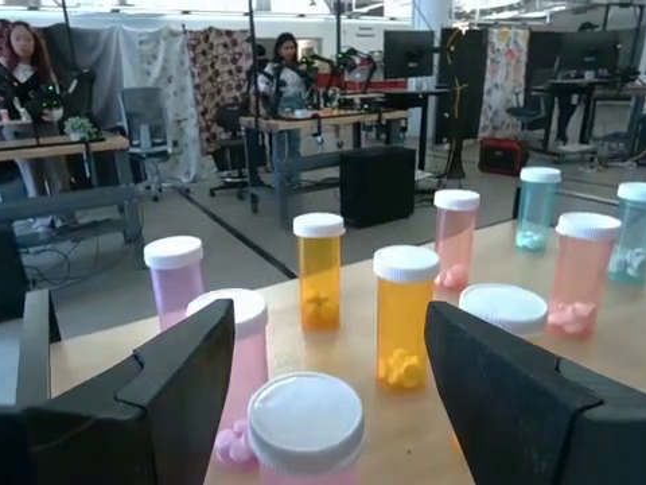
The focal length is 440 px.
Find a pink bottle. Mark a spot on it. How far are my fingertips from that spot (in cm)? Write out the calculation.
Where the fingertips would meet: at (339, 322), depth ≈ 11.0 cm
Pink bottle: at (587, 229), depth ≈ 20.8 cm
Forward = object depth − fingertip depth = 20.8 − 11.0 = 9.8 cm
Right of the fingertips ≈ 12.9 cm
Down from the fingertips ≈ -2.7 cm
Straight-line distance = √(forward² + right² + down²) = √(9.8² + 12.9² + (-2.7)²) = 16.4 cm
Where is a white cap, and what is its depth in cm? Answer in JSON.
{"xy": [249, 302], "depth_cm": 14.6}
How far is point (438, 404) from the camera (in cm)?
18.3
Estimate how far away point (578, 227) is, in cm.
21.0
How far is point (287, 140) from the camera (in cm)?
349.5
